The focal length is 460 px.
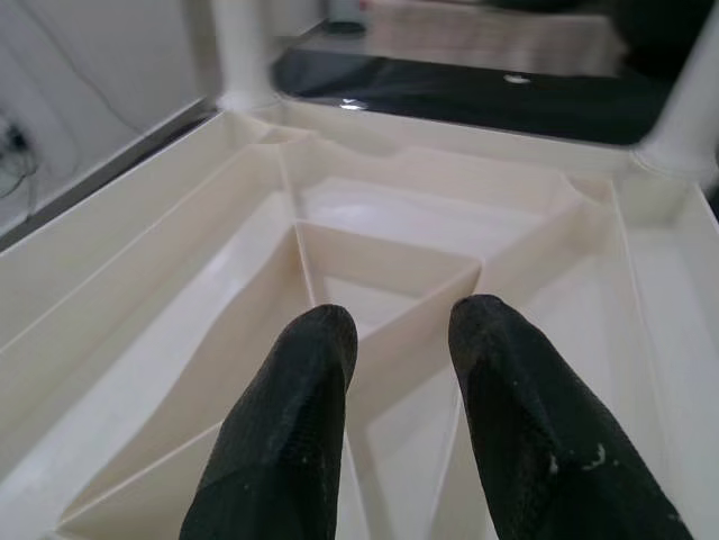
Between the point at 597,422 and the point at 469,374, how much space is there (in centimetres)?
2.5

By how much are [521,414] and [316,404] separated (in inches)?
1.15

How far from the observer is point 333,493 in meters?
0.071

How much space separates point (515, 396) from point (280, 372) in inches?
1.37

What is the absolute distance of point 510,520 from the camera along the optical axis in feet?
0.221

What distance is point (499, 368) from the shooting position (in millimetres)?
71

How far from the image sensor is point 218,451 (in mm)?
62

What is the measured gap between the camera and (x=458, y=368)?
0.308 ft

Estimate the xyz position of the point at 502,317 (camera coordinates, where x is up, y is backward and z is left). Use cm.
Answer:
(-1.0, -8.2, -2.6)

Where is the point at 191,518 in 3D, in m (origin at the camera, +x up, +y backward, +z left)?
(-0.032, -0.057, 0.021)

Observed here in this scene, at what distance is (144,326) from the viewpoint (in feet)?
0.594

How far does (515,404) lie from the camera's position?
0.066 meters

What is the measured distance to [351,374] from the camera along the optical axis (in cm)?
9.2

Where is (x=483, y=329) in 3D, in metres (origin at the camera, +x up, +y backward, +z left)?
(-0.011, -0.081, -0.022)

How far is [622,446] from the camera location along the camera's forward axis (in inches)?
2.38
